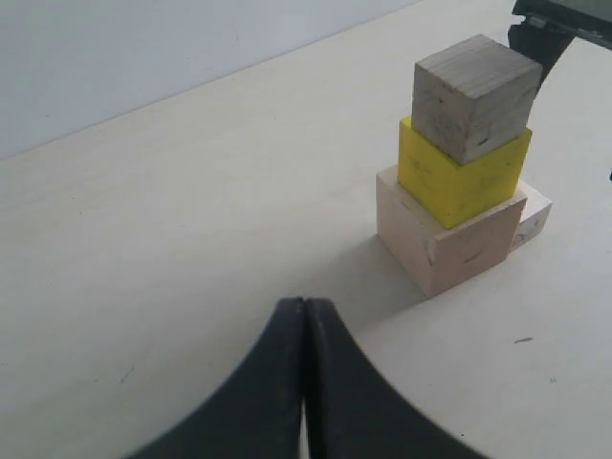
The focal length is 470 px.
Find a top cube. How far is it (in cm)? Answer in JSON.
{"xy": [474, 93], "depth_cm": 25.2}
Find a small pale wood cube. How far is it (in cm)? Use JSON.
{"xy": [441, 257], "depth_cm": 34.5}
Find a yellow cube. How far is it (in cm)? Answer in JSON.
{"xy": [455, 191], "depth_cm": 30.2}
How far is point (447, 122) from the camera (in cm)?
27.6
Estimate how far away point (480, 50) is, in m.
0.278
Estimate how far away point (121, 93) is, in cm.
58.8
